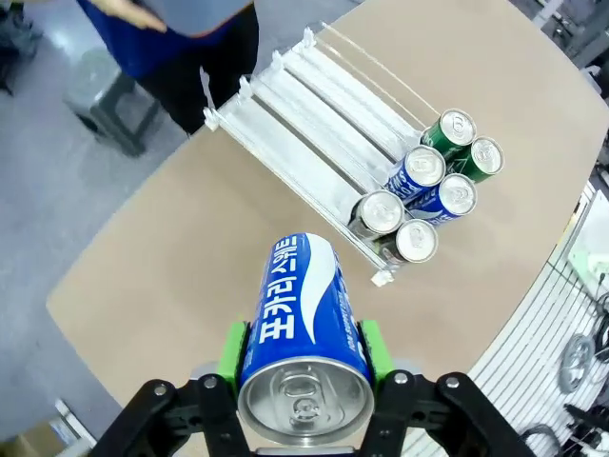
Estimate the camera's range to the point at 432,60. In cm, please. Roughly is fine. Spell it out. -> fifty-six centimetres
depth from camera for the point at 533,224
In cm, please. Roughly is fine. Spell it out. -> fifty-three centimetres
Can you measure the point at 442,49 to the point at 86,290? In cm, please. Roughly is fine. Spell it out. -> seventy-eight centimetres
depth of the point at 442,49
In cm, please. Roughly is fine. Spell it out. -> fifty-seven centimetres
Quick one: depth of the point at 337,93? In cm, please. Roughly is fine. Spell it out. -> fifty-four centimetres
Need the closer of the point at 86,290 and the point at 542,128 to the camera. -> the point at 86,290
